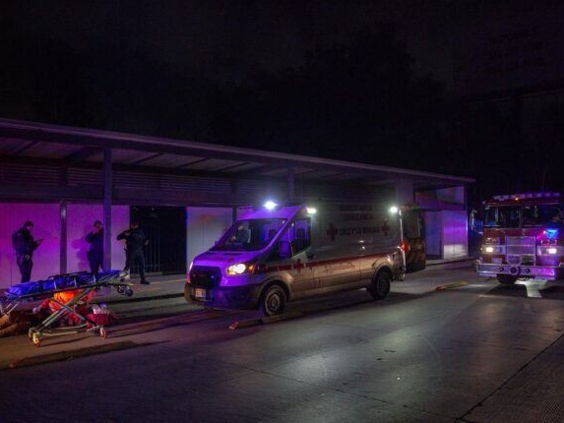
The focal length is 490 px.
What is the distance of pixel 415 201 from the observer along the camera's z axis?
25034 millimetres

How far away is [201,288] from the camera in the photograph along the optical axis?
32.4ft

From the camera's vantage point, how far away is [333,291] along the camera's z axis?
11179 millimetres

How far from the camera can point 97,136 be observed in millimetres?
12321

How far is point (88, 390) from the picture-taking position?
5.70m

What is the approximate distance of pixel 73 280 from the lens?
802 centimetres

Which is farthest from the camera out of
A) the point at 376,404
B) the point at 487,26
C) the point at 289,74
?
the point at 289,74

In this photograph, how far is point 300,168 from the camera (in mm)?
17598

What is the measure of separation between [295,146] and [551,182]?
28372mm

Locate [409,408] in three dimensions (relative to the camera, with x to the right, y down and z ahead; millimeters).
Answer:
(1302, 2007, 4967)

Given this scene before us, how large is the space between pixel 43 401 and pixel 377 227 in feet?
29.1

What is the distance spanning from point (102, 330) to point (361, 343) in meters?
4.40

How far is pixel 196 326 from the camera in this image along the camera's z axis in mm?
9471

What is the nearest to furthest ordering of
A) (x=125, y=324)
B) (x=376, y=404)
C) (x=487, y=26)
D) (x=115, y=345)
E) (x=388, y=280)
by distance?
(x=376, y=404)
(x=115, y=345)
(x=125, y=324)
(x=388, y=280)
(x=487, y=26)

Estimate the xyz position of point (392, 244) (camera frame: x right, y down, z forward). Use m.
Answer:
(2.90, 0.87, 12.87)

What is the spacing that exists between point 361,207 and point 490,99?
25284 millimetres

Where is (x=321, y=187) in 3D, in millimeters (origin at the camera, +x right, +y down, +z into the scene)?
(1728, -1054, 21450)

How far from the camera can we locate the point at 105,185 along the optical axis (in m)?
13.2

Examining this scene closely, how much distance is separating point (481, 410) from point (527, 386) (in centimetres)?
108

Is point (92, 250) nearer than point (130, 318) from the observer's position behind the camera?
No

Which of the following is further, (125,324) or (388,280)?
(388,280)

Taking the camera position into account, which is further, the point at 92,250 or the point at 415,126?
the point at 415,126

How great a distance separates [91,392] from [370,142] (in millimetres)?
34022
